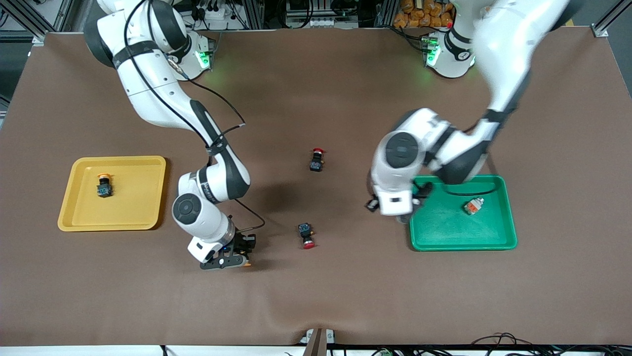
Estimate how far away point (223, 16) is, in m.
2.28
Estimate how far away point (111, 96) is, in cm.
126.0
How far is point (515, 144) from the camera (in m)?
1.17
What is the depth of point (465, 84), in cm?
124.5
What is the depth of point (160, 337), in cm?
96.1
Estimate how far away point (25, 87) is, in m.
1.28
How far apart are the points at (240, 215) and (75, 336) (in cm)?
59.1
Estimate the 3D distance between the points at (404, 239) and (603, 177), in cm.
73.4
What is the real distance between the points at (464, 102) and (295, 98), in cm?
64.9
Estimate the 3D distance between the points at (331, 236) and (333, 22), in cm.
171.3
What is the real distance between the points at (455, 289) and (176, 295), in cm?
86.5
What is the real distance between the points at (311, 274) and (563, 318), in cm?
76.1
